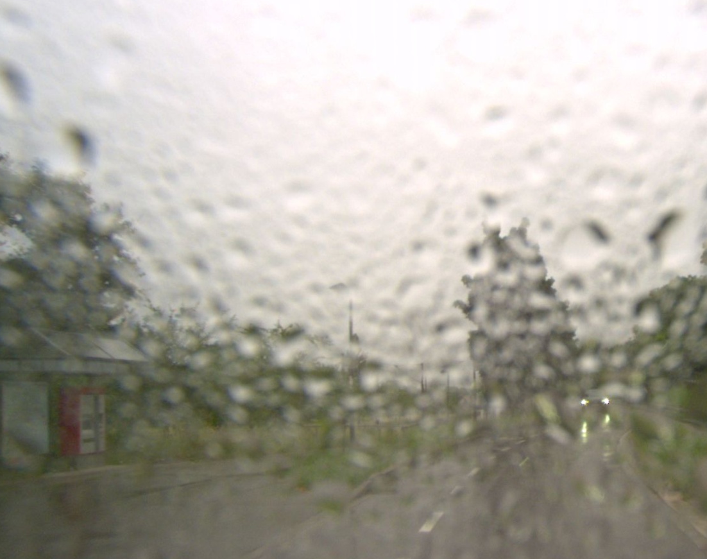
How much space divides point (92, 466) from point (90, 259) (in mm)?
4745

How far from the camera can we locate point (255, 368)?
2603cm

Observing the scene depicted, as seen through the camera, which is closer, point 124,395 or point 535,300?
point 124,395

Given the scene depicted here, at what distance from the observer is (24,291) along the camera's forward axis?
45.2 feet

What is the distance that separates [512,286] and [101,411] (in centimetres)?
2059

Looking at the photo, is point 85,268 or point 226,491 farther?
point 85,268

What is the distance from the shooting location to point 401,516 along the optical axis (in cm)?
737

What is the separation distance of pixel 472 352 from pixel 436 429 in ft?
46.9

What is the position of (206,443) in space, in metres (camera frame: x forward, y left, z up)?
(18.09, 4.08, -4.84)

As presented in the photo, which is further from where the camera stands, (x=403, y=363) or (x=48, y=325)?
(x=403, y=363)

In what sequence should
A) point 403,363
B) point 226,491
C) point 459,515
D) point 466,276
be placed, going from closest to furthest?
point 459,515 < point 226,491 < point 466,276 < point 403,363

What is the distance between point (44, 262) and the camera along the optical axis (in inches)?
587

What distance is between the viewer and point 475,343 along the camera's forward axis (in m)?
30.7

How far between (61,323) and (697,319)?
66518 millimetres

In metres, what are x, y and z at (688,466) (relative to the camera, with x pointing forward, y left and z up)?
(7.37, -4.88, -2.65)

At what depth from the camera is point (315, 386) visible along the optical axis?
1112 inches

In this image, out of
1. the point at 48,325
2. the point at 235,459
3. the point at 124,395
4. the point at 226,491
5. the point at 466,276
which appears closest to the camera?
the point at 226,491

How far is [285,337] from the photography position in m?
31.8

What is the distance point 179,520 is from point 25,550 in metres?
1.70

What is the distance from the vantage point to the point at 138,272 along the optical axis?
61.7ft

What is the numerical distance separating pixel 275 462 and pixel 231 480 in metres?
4.46

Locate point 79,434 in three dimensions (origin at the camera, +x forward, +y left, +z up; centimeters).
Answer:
(1462, 588, -359)

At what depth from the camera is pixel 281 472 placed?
13.5m
